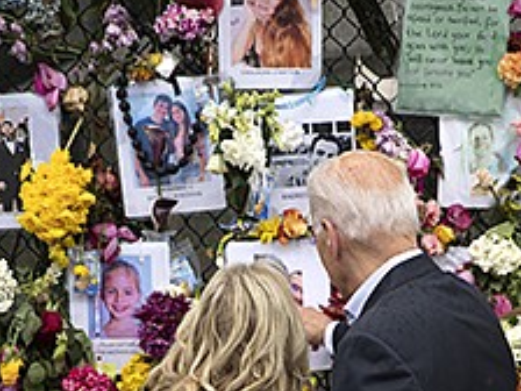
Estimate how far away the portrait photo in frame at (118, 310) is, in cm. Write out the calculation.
Edge pixels: (121, 246), (121, 367)
Actual size ≈ 28.8 cm
Apparent size = 367 - 246 = 121 px
Focal length ≈ 1520 px
Depth = focal length · actual size / apparent size = 1520 · 28.8 / 121 = 361.8 cm
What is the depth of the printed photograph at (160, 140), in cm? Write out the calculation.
Edge pixels: (159, 79), (175, 213)
Actual size ≈ 31.5 cm
Apparent size = √((175 - 159)² + (213 - 79)²) = 135 px
Depth = focal length · actual size / apparent size = 1520 · 31.5 / 135 = 354.7 cm
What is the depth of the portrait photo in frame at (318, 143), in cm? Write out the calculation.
Edge pixels: (323, 88), (303, 214)
Actual size ≈ 29.7 cm
Apparent size = √((323 - 303)² + (214 - 88)²) = 128 px
Depth = focal length · actual size / apparent size = 1520 · 29.7 / 128 = 352.7 cm
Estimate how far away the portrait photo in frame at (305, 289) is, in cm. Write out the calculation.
Edge pixels: (226, 243), (331, 366)
Actual size ≈ 38.0 cm
Apparent size = √((331 - 226)² + (366 - 243)²) = 162 px
Depth = focal length · actual size / apparent size = 1520 · 38.0 / 162 = 356.5 cm
